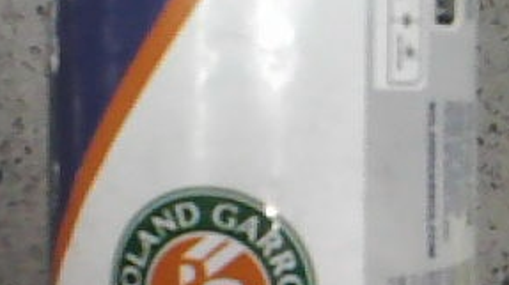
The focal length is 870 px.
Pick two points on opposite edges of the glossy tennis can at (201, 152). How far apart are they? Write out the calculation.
Actual span ≈ 4.6 cm
Endpoints: (54, 152), (474, 152)
Span in pixels = 474 - 54 = 420 px
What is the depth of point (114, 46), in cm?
8.7
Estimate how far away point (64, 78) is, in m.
0.092
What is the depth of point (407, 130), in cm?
8.9
